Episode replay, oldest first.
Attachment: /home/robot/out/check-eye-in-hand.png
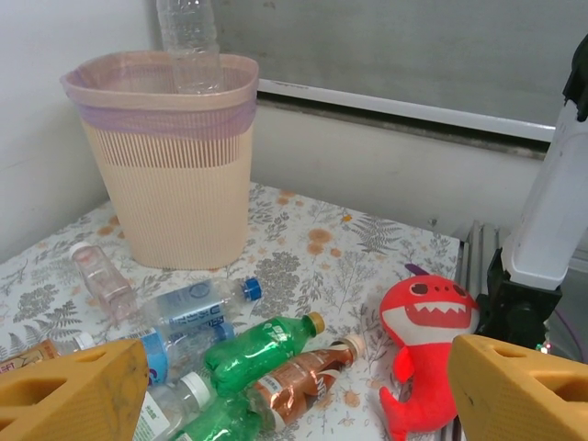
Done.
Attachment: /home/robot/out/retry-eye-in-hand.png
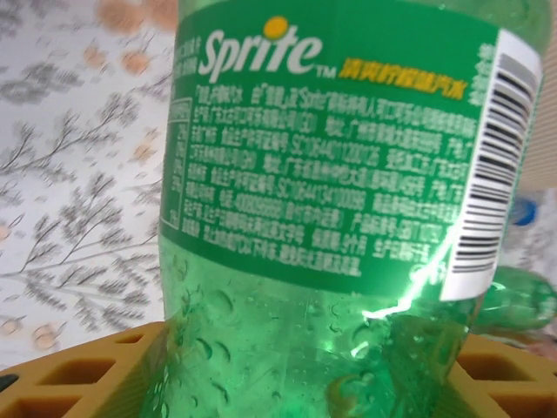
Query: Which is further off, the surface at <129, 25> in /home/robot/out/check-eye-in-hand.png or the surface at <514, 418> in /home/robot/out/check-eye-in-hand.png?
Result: surface at <129, 25> in /home/robot/out/check-eye-in-hand.png
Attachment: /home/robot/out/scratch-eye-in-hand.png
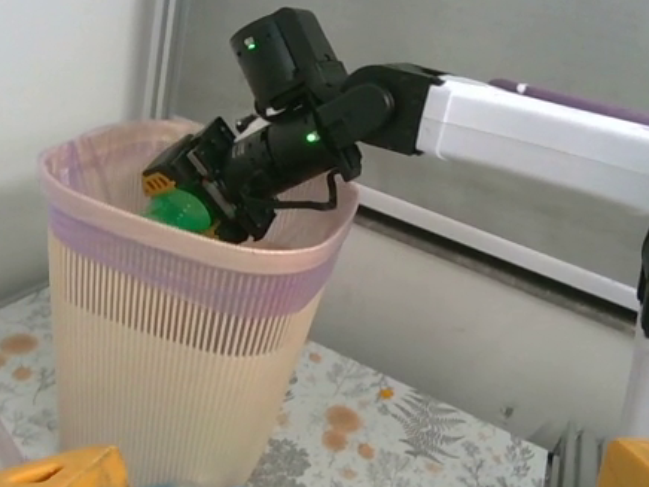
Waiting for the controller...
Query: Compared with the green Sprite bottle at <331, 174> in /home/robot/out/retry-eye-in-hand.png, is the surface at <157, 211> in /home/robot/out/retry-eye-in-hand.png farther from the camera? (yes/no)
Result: Yes
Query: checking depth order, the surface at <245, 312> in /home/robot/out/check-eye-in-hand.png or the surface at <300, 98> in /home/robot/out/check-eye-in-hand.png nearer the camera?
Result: surface at <245, 312> in /home/robot/out/check-eye-in-hand.png
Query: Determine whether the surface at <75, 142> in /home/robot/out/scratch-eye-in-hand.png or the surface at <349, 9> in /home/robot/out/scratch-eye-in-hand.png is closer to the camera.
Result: surface at <75, 142> in /home/robot/out/scratch-eye-in-hand.png
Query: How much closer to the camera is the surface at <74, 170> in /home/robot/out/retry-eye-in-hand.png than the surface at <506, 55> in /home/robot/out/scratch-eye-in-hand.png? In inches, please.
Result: 20.5
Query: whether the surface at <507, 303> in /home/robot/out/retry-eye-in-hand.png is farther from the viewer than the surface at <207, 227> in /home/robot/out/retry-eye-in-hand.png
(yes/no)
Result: Yes
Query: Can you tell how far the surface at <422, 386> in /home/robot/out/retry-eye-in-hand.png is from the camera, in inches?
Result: 2.4
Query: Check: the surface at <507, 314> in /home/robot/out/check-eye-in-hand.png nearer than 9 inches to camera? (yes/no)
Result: No
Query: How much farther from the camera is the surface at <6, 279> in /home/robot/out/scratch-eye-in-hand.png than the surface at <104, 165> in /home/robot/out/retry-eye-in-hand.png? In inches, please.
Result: 23.7
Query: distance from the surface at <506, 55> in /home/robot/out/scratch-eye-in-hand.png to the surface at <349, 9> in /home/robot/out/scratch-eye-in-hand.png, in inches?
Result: 8.9
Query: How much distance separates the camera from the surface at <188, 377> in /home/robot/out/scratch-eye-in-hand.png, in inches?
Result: 19.0
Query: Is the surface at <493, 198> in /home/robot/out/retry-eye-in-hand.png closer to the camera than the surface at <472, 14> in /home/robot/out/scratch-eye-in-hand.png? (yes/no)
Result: Yes
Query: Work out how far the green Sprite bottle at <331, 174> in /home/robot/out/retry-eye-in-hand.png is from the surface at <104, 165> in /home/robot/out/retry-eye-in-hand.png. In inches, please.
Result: 8.6
